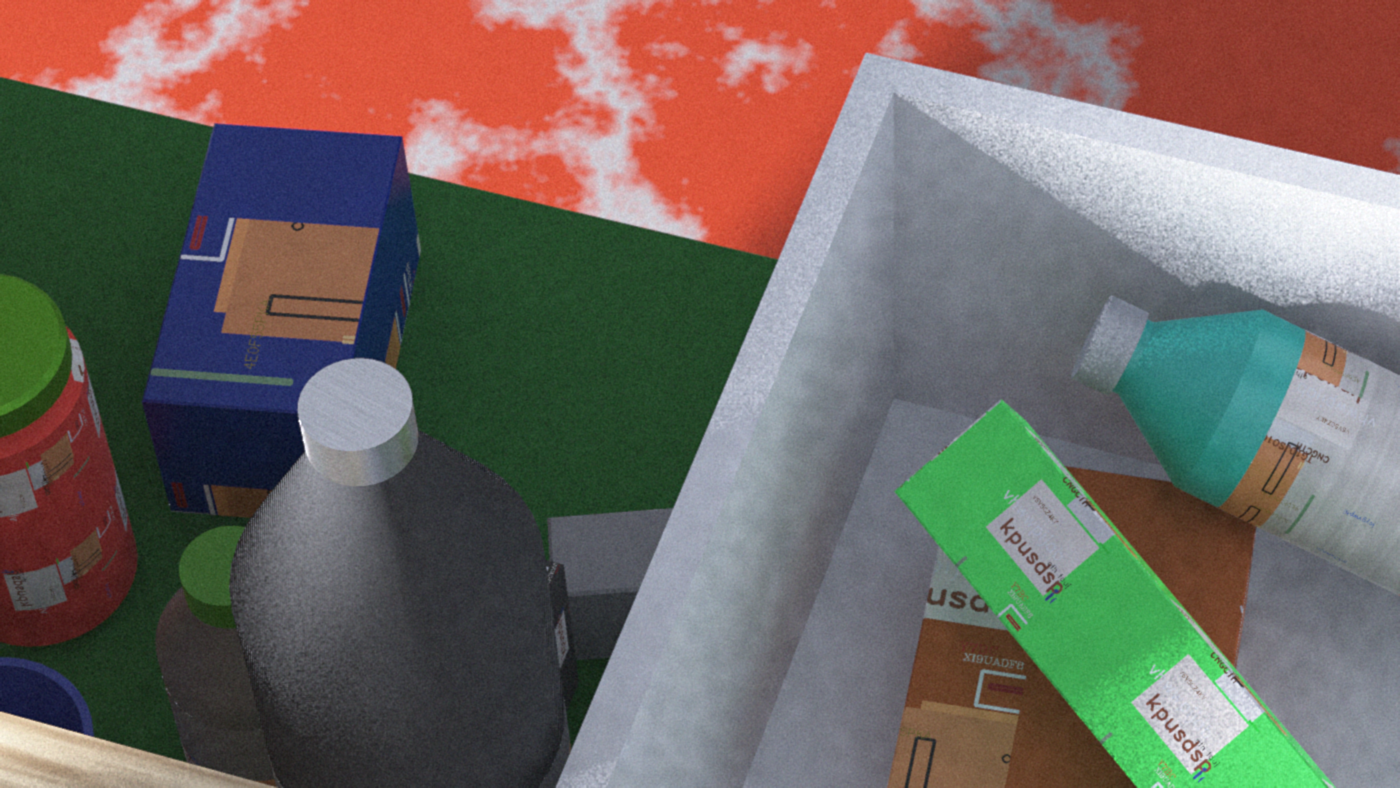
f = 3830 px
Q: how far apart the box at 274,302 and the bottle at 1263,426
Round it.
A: 0.4 m
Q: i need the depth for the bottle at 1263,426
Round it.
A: 1.2 m
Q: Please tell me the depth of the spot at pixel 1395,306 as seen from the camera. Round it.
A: 1.2 m
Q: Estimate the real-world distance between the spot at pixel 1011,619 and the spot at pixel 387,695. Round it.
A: 0.2 m
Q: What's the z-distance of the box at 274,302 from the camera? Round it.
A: 1.3 m
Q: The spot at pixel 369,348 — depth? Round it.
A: 1.3 m
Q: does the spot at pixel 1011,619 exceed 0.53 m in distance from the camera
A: yes
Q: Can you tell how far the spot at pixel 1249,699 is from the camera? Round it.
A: 1.2 m
